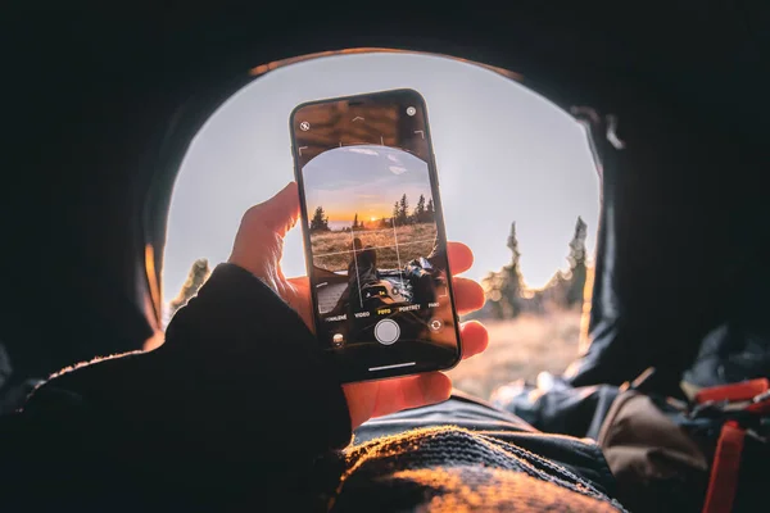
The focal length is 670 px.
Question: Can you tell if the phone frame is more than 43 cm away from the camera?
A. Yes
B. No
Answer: B. No

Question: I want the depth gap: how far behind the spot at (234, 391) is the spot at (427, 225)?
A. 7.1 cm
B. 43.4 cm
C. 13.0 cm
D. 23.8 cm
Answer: A. 7.1 cm

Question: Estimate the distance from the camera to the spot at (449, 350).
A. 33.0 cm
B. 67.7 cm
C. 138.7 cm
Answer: A. 33.0 cm

